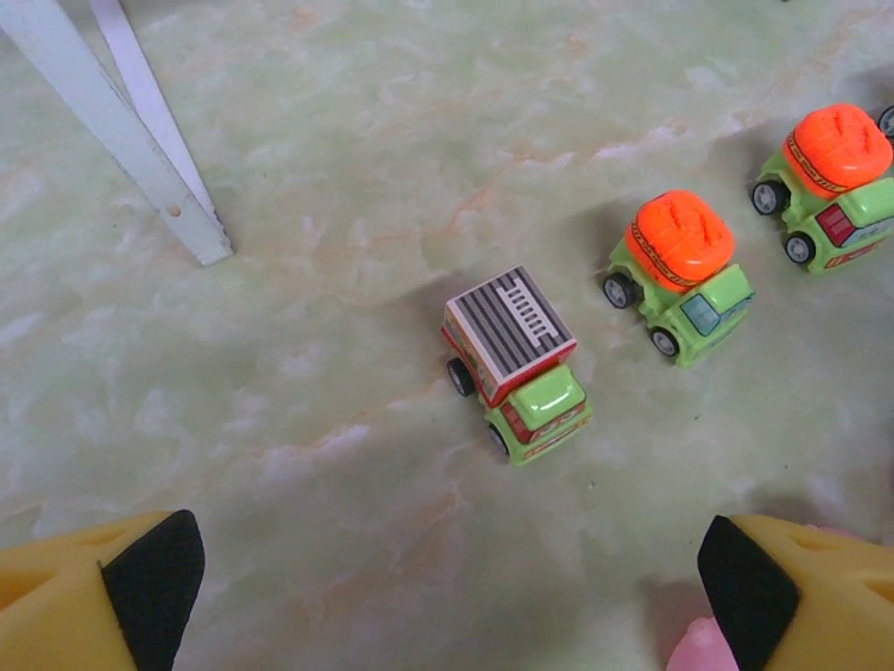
Query: Loading items starting from the right side of the image, is the orange-topped car at (672,269) loaded after or before the white shelf leg at (38,27)?
Result: before
Query: Would a stick that only spans the distance from the camera to the orange-topped car at (672,269) be long enough to touch the white shelf leg at (38,27) from the camera?
Result: yes
Query: In the camera image, if the gripper moves a little to the right, is it moving toward or away from the orange-topped car at (672,269)?
Result: toward
